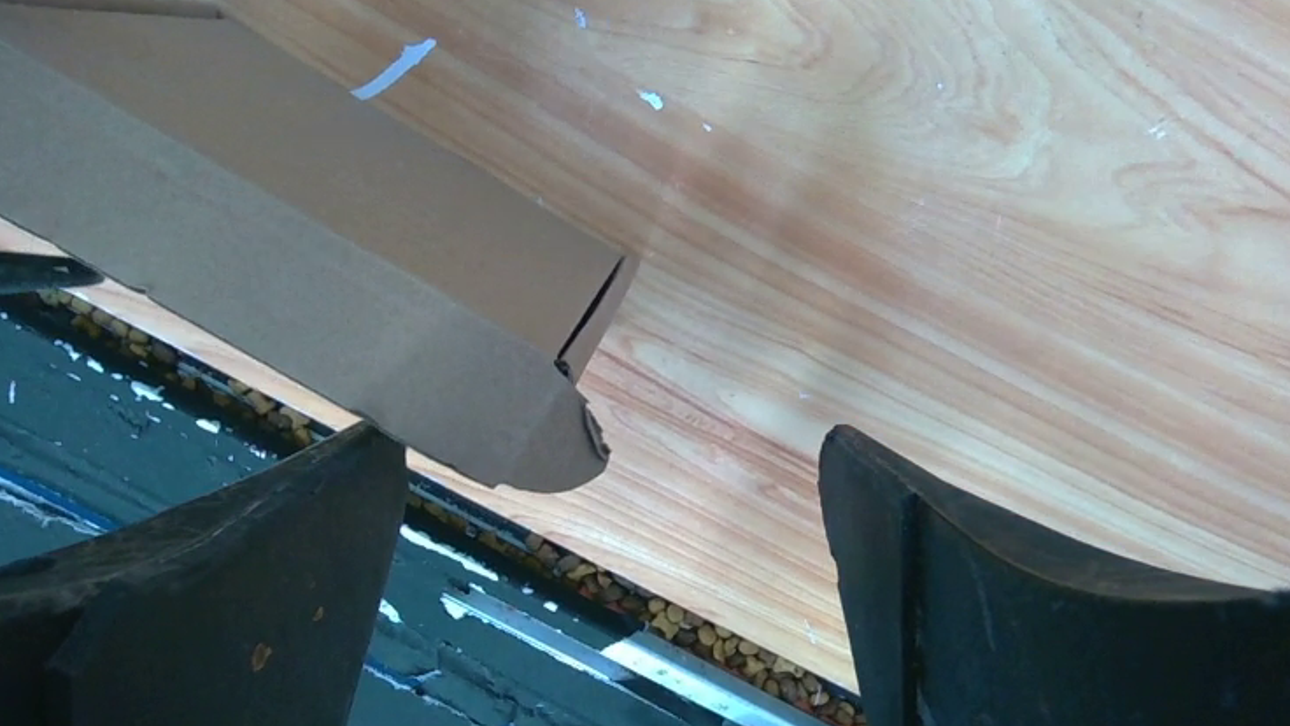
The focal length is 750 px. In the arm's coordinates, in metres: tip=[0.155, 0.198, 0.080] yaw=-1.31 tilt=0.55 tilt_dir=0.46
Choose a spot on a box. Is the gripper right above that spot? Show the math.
Box: at (114, 116)
Where the gripper would land: (611, 432)
Error right in the image ≈ -0.079 m
Error up in the image ≈ 0.061 m
Image right, in the arm's axes = (cos(yaw), sin(yaw)) = (cos(-1.31), sin(-1.31)) = (0.258, -0.966)
Image up, in the arm's axes = (-sin(yaw), cos(yaw)) = (0.966, 0.258)
Move = error right × image right + error up × image up = -0.079 × (0.258, -0.966) + 0.061 × (0.966, 0.258) = (0.039, 0.092) m
Target = tip + move = (0.155, 0.198) + (0.039, 0.092) = (0.194, 0.290) m
Distance to move = √(0.039² + 0.092²) = 0.100 m
Lined up (within 0.02 m)? 0.100 ≥ 0.02, so no
